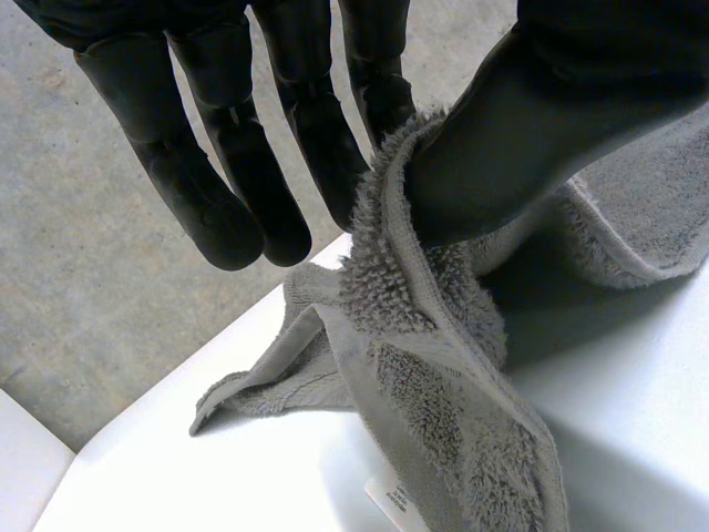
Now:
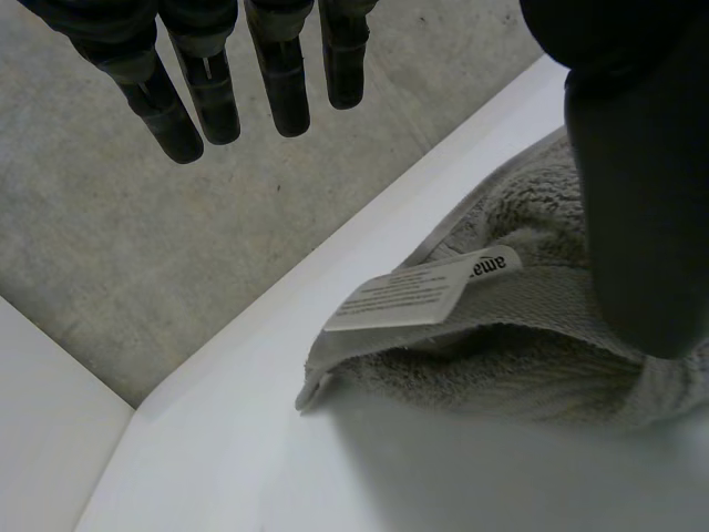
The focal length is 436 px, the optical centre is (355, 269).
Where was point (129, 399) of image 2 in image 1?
[70, 443]
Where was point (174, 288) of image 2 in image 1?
[123, 335]
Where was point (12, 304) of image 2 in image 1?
out of view
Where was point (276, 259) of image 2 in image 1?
[223, 309]
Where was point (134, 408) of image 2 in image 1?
[75, 452]
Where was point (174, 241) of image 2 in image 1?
[126, 290]
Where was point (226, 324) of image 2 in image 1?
[172, 369]
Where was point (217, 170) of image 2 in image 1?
[171, 227]
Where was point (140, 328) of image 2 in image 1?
[87, 373]
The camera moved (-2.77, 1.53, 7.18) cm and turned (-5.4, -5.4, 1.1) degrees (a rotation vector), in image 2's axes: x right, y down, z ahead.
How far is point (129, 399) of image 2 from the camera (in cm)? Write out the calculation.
Match in image 1: (70, 443)
Lens distortion: small
With the camera's turn undone = (70, 443) rotated by (5.4, 5.4, -1.1) degrees = (136, 394)
Parallax in x = 136 - 129 = 7 px, too small to triangulate
Depth ≈ 60.7 cm
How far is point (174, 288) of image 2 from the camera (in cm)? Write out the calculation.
Match in image 1: (123, 335)
Lens distortion: small
With the camera's turn undone = (123, 335) rotated by (5.4, 5.4, -1.1) degrees = (176, 295)
Parallax in y = 295 - 288 = 7 px, too small to triangulate
Depth ≈ 60.1 cm
